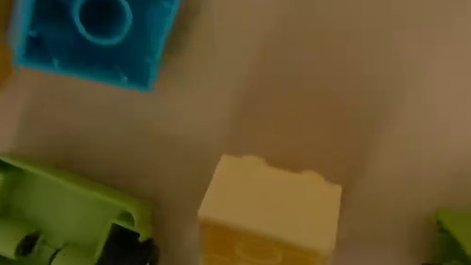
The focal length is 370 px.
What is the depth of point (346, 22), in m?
0.104
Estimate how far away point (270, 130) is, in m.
0.114
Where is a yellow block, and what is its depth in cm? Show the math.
Position in the image: (268, 228)
Edge pixels: (197, 214), (331, 251)
Size in the image = √((331 - 197)² + (251 - 214)²) = 139 px
Actual size ≈ 3.3 cm
Distance from the camera = focal length × actual size / size in the image = 370 × 3.3 / 139 = 8.8 cm
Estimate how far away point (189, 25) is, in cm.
10.8
